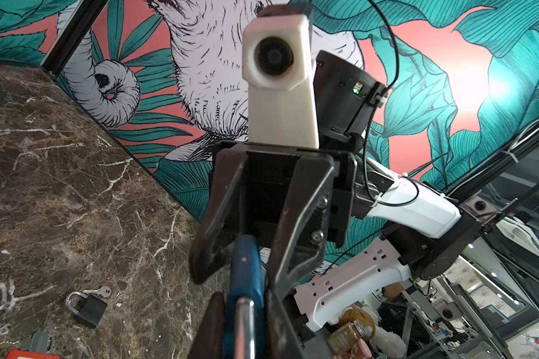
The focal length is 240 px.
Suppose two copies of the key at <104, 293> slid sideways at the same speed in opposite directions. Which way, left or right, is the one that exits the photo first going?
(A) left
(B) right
A
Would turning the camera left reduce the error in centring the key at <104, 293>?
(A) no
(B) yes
B
